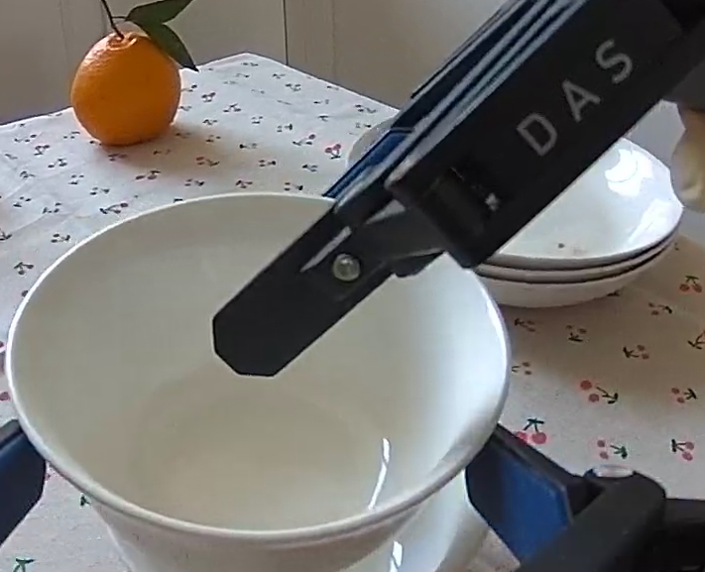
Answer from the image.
[request] How far off is point x=176, y=195 from whoever took this picture? Give it in cm.
[reply] 45 cm
[request] What depth would a depth sensor at the camera report for point x=665, y=209? Give it in cm.
[reply] 38 cm
[request] between point x=307, y=180 and the cherry-print tablecloth at pixel x=663, y=383 which is further from camera
[reply] point x=307, y=180
[request] Pick the nearer of point x=78, y=359 and point x=287, y=326.
[reply] point x=287, y=326
[request] I'd like the distance from the camera to point x=484, y=229. Give it in cm.
[reply] 11 cm
[request] So how far away from us is point x=434, y=170 in this picture? Give it in cm.
[reply] 10 cm
